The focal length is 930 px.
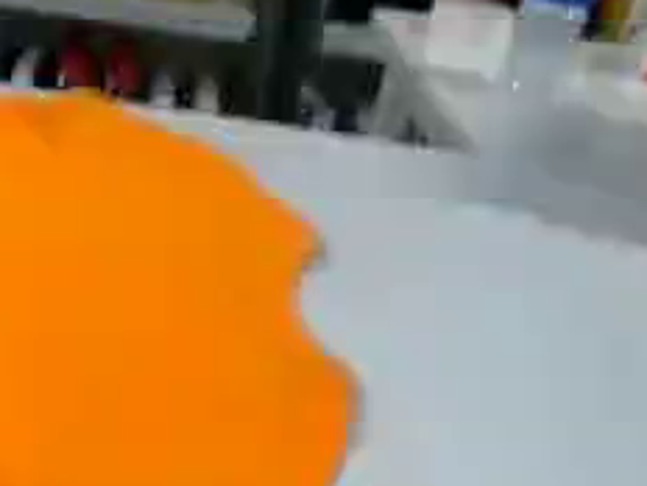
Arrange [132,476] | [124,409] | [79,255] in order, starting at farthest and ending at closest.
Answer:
[79,255]
[124,409]
[132,476]

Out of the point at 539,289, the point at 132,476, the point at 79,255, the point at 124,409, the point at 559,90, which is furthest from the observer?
the point at 559,90

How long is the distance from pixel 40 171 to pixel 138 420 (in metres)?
0.245

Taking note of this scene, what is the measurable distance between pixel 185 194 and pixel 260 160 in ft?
0.353

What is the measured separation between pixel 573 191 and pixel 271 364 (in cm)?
39.1

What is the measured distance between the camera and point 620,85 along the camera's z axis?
1.125m

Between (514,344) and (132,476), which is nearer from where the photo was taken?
(132,476)

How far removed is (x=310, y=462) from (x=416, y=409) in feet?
0.232

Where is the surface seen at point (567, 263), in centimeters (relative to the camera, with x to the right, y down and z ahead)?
(14.5, 1.4, 59.2)

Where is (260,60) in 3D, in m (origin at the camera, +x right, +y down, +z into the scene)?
(-0.096, -0.261, 1.361)

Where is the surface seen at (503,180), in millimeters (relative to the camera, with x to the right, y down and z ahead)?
(129, -45, 720)

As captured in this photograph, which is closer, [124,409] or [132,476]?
[132,476]

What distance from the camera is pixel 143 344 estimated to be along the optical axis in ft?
1.294

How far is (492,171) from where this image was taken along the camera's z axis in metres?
0.729

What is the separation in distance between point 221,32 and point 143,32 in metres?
0.215

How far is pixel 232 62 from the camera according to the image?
152.4 centimetres

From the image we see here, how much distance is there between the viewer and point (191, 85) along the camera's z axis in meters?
1.555

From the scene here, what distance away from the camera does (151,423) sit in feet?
1.134

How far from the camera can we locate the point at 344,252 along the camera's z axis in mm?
533

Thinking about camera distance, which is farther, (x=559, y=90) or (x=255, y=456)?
(x=559, y=90)

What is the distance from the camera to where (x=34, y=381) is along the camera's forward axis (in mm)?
353

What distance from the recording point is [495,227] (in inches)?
24.46

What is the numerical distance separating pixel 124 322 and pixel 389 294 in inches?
6.03
